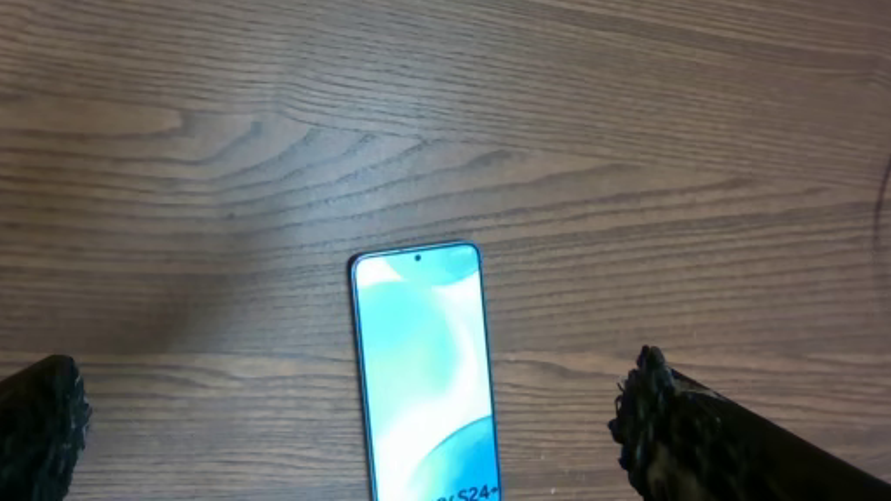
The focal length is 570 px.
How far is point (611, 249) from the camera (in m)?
0.354
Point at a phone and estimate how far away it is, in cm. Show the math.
Position in the image: (418, 289)
Edges: (361, 381), (489, 370)
Span in the image = √((489 - 361)² + (381 - 370)²) = 128 px
Real span ≈ 7.4 cm
Depth = focal length × real span / span in the image = 570 × 7.4 / 128 = 33.0 cm
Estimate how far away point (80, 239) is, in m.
0.274
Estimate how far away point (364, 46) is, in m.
0.312
